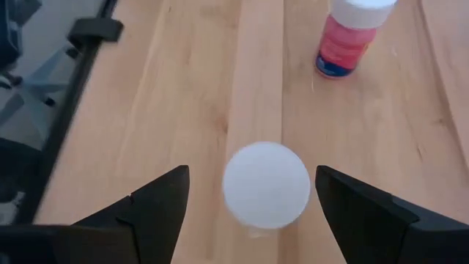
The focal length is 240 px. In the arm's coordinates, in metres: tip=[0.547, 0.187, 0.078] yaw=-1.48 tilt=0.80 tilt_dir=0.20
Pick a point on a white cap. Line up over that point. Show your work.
White cap: pixel (267, 185)
Going straight down, the gripper lands at: (255, 182)
Offset right in the image ≈ 0.005 m
Offset up in the image ≈ -0.002 m
Image right, in the arm's axes = (cos(yaw), sin(yaw)) = (cos(-1.48), sin(-1.48)) = (0.091, -0.996)
Image up, in the arm's axes = (-sin(yaw), cos(yaw)) = (0.996, 0.091)
Move = offset right × image right + offset up × image up = 0.005 × (0.091, -0.996) + (-0.002) × (0.996, 0.091) = (-0.002, -0.005) m
Goal = tip + move = (0.547, 0.187) + (-0.002, -0.005) = (0.545, 0.182) m
Distance to move = √((-0.002)² + (-0.005)²) = 0.005 m
Lined up before moving (within 0.02 m)? 0.005 < 0.02, so yes
